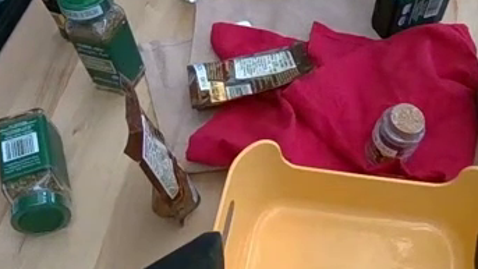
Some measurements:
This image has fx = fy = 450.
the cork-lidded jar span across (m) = 0.04
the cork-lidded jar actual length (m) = 0.06
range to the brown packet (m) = 0.45
